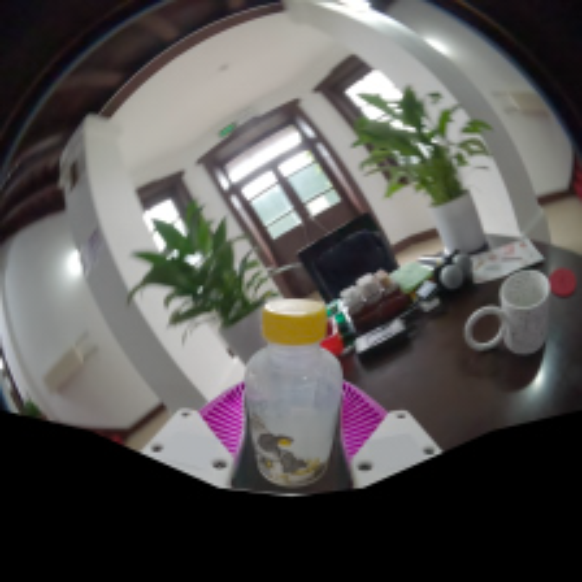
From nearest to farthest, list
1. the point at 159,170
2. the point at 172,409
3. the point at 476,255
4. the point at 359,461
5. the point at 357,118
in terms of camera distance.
the point at 359,461, the point at 476,255, the point at 172,409, the point at 357,118, the point at 159,170

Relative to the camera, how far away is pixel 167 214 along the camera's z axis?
129.57 inches

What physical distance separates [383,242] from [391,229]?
2606 mm

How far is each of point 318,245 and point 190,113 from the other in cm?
280.0

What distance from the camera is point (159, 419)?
2299 millimetres

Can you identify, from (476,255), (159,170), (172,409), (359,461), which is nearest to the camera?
(359,461)

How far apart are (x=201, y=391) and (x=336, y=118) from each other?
381.7 centimetres

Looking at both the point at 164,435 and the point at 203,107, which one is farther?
the point at 203,107

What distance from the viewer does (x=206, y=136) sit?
295.1 centimetres

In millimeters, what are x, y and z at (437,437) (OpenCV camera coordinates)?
(168, 170, 174)

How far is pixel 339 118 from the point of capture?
271.1cm

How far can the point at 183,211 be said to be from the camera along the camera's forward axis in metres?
3.391

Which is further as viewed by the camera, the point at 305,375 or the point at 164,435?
the point at 305,375

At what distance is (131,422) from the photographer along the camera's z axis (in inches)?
82.05

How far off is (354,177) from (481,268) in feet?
10.294

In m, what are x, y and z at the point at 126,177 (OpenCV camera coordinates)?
(-1.294, -0.875, 1.233)

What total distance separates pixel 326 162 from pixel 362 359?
3.592m

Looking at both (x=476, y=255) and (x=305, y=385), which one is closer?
(x=305, y=385)

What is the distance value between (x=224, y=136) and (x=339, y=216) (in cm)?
233.6

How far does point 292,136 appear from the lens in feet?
10.543

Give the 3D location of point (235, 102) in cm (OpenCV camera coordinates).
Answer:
(-85.2, -281.9, 243.0)

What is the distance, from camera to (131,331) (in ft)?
3.613

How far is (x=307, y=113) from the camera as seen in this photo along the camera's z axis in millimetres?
2734
